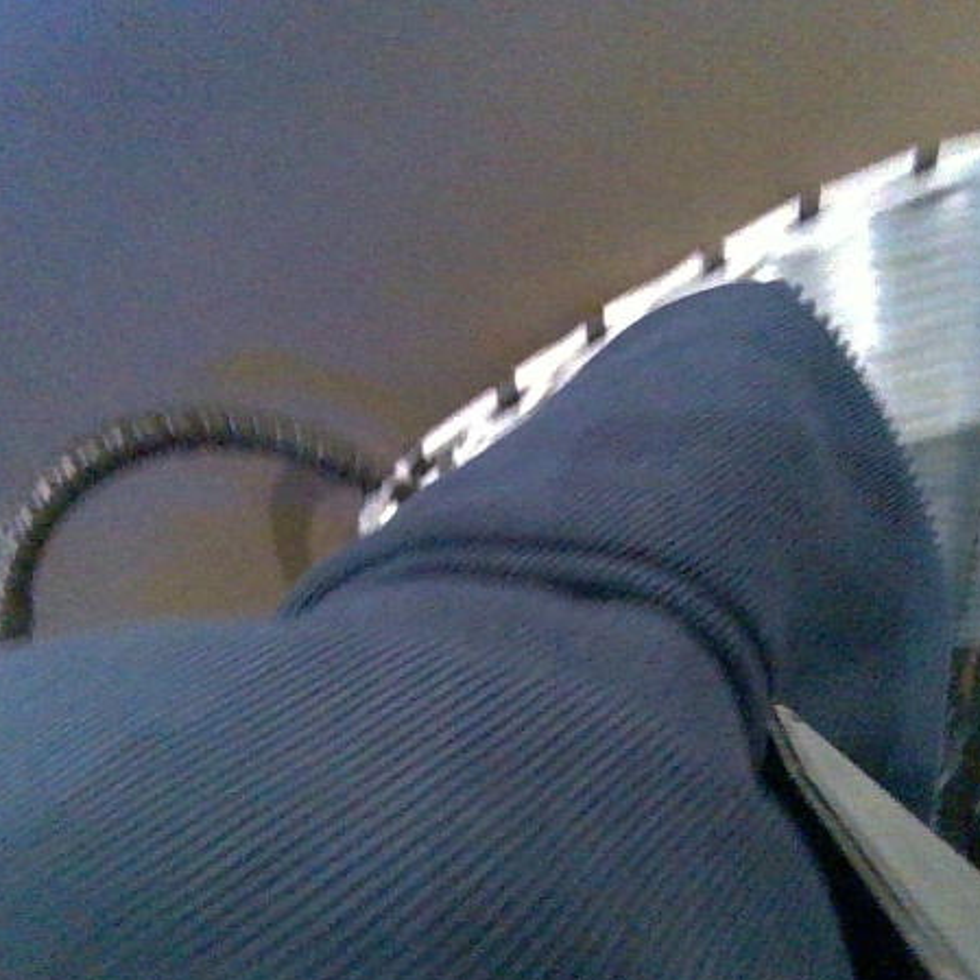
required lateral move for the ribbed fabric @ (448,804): Left
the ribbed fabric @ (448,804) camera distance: 6 centimeters
